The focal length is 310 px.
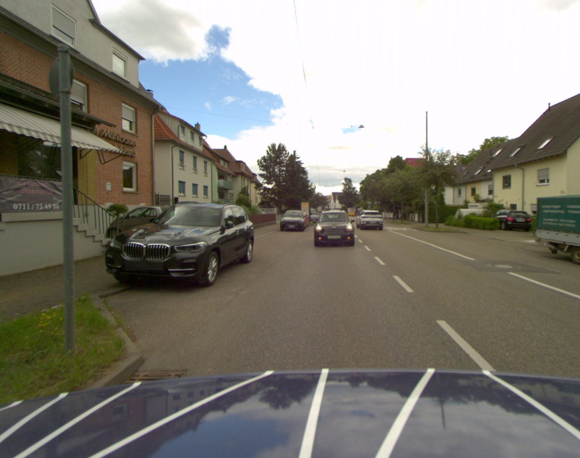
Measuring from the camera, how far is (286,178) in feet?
160

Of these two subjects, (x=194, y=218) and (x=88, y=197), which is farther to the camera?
(x=88, y=197)

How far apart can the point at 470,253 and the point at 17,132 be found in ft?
46.6

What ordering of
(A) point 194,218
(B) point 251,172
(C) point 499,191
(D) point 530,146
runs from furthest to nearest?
1. (B) point 251,172
2. (C) point 499,191
3. (D) point 530,146
4. (A) point 194,218

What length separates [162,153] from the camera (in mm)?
27878

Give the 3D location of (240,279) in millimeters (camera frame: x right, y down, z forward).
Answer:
(-1176, 1246, 8098)

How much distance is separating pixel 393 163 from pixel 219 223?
54826mm

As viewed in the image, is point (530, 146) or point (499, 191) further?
point (499, 191)

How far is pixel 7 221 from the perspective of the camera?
24.5 feet

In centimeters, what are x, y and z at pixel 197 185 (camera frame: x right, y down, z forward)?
(-960, -468, 3438)

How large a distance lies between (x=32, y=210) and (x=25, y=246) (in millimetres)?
860

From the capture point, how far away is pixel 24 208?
26.0ft

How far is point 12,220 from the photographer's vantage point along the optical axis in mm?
7715

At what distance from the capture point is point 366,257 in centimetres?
1102

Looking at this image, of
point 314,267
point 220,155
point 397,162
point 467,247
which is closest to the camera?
point 314,267

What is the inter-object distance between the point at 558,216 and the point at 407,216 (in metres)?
37.5

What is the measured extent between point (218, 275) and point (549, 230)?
10404 millimetres

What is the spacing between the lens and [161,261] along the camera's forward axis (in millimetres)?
6047

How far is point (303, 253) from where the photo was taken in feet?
40.3

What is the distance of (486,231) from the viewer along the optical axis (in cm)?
2187

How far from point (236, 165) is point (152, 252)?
5269 cm

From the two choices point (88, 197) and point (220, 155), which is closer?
point (88, 197)

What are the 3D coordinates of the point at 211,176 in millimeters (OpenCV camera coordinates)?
(-9206, -6380, 38708)
